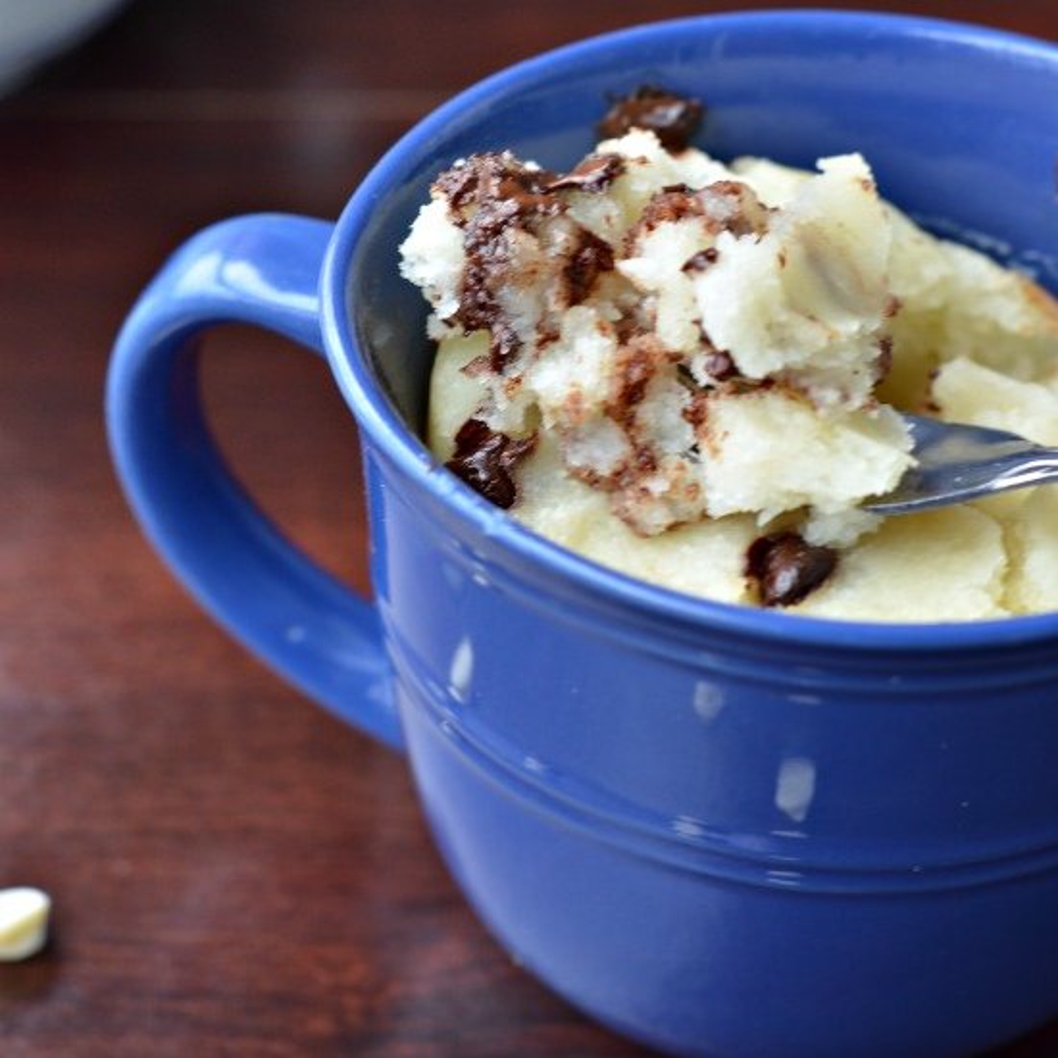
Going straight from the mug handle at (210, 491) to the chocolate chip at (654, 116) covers 6.9 cm.
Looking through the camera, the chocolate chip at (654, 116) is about 29.1 cm away.
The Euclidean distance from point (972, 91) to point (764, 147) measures 2.5 cm.
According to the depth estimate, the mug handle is 30.4 cm from the camera.
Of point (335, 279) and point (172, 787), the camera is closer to point (335, 279).
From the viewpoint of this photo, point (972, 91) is 29.6 cm away.
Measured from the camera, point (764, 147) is 30.2 cm away.
